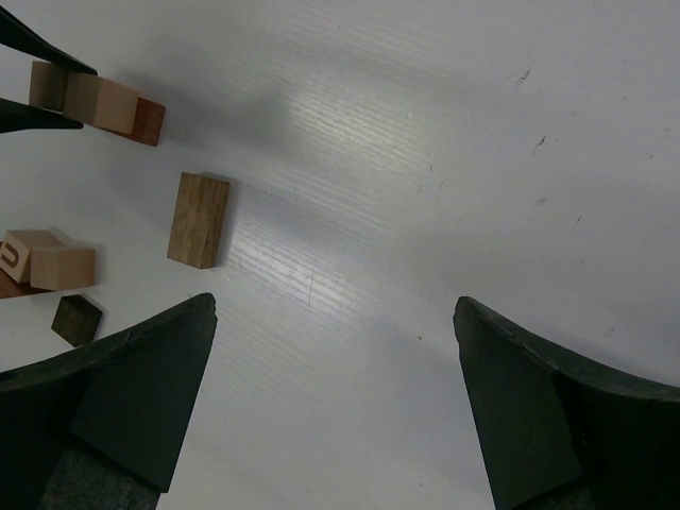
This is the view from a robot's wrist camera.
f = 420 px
To close the horizontal gap between the tan block at (48, 77) and the gripper by moving only the tan block at (48, 77), should it be shifted right or left?
right
Which edge of the tan block at (48, 77), left or right as the camera sees it, should a person grab to hold it at the end farthest from the gripper?
left
